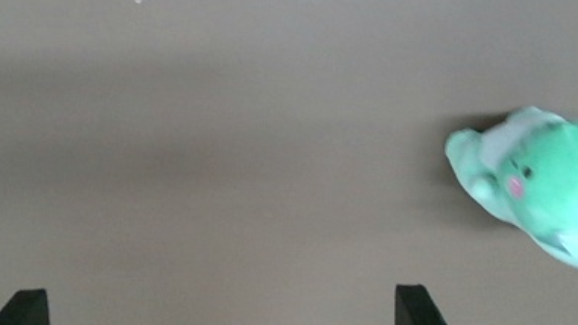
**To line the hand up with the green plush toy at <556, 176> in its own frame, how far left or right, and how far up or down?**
right: 22.7cm and down: 3.7cm

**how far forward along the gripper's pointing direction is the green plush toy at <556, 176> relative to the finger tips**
25.5cm

